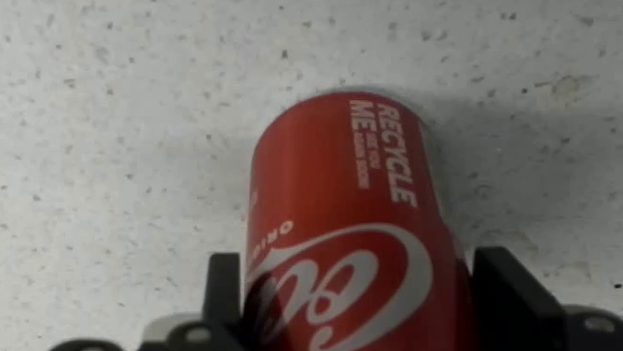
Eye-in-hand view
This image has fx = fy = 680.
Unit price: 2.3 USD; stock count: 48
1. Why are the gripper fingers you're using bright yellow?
They aren't yellow; they're black.
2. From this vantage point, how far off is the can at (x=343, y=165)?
17.1 cm
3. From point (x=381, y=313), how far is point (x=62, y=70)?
12.2 cm
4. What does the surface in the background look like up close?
It is pale grey-white with small dark and brownish specks scattered across it.
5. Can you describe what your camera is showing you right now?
A red Coca-Cola can with white lettering sits between the dark fingers of my gripper at the bottom of the view. Behind it is a pale, speckled surface with a soft shadow to the right of the can.
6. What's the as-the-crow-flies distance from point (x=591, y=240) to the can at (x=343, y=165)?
11.6 cm
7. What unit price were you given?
2.3 USD
